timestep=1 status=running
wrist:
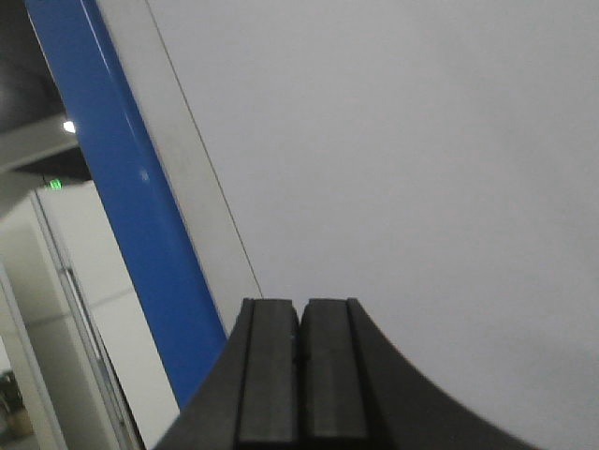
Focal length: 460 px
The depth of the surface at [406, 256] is 0.316 m.
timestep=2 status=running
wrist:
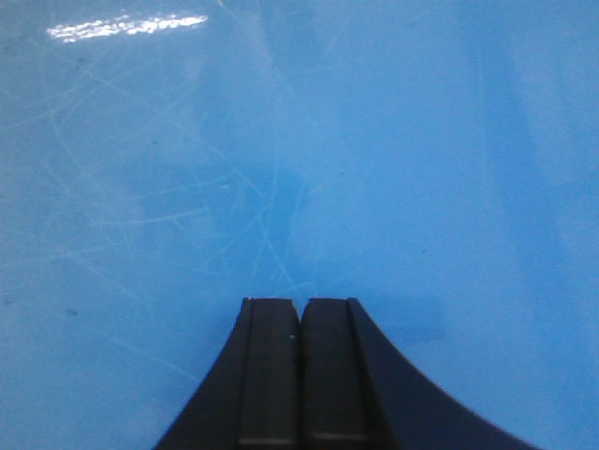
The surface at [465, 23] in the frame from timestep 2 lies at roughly 0.150 m from the camera.
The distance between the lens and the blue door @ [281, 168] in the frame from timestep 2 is 0.143 m.
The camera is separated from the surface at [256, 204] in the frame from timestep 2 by 0.142 m.
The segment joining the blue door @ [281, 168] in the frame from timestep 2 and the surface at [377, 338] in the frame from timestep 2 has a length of 0.065 m.
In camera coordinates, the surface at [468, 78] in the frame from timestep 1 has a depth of 0.293 m.
